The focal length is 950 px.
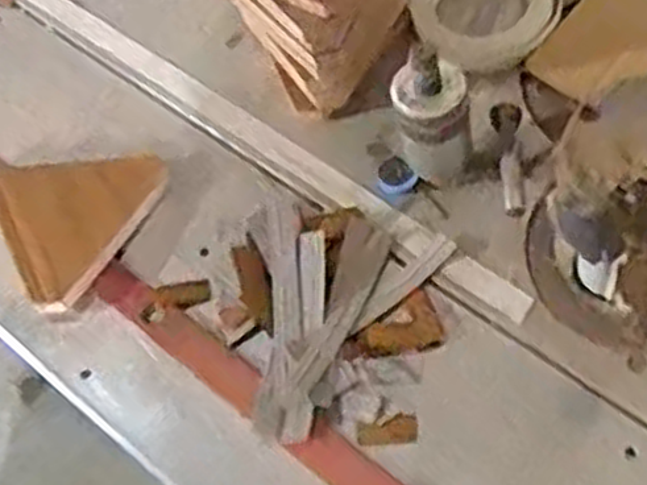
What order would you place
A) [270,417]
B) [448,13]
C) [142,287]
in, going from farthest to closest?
[448,13], [142,287], [270,417]

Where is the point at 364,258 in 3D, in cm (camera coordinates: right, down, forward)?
(3.2, 1.2, 73.5)

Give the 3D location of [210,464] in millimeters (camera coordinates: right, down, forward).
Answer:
(-76, 154, 716)

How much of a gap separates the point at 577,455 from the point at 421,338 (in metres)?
0.139

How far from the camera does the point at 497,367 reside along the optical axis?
677 mm

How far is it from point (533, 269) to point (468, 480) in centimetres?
15.7

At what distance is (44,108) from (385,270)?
36.0 cm

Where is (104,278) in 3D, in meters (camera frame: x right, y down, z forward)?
(-0.165, 0.025, 0.782)

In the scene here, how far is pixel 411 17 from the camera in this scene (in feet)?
2.776

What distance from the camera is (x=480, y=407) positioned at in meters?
0.665

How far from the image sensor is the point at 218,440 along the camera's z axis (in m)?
0.713

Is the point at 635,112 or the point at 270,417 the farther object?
the point at 270,417

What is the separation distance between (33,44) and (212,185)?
0.272 meters

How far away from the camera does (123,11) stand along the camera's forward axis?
93.3 centimetres

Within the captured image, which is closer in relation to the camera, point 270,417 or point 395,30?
point 270,417

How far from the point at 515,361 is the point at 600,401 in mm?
64

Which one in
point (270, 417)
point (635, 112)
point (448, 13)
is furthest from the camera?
point (448, 13)

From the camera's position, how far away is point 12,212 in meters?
0.847

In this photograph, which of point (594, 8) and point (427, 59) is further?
point (594, 8)

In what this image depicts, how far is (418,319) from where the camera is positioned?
710 mm

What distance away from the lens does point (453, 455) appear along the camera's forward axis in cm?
65.3

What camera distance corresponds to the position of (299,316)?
0.711m

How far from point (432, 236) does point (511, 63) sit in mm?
180
